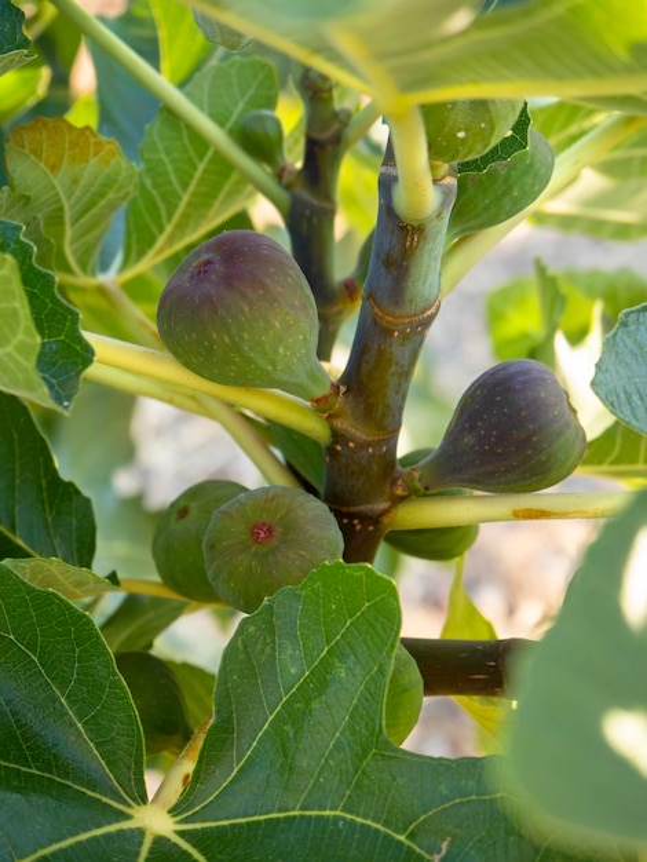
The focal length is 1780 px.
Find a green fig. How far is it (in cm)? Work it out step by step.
Pixel: (244, 316)
Endpoints: (183, 260), (326, 393)
Apparent span = sqrt((326 - 183)^2 + (393 - 260)^2) = 195 px
Real span: about 4.9 cm
Depth = focal length * real span / apparent span = 1780 * 4.9 / 195 = 44.7 cm
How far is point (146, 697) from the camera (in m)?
0.51
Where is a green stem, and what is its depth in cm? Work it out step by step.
Pixel: (382, 366)
Endpoints: (348, 561), (390, 152)
Apparent span = sqrt((390 - 348)^2 + (561 - 152)^2) = 411 px
Real span: about 10.7 cm
Depth = focal length * real span / apparent span = 1780 * 10.7 / 411 = 46.3 cm
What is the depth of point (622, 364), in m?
0.42
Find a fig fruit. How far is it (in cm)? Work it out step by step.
Pixel: (507, 434)
Endpoints: (409, 485), (569, 401)
Apparent span = sqrt((569 - 409)^2 + (485 - 401)^2) = 181 px
Real span: about 4.8 cm
Depth = focal length * real span / apparent span = 1780 * 4.8 / 181 = 47.2 cm
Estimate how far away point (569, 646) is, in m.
0.30
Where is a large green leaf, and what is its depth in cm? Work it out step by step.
Pixel: (193, 165)
Endpoints: (124, 278), (251, 58)
Apparent span = sqrt((251 - 124)^2 + (278 - 58)^2) = 254 px
Real span: about 8.4 cm
Depth = focal length * real span / apparent span = 1780 * 8.4 / 254 = 58.9 cm
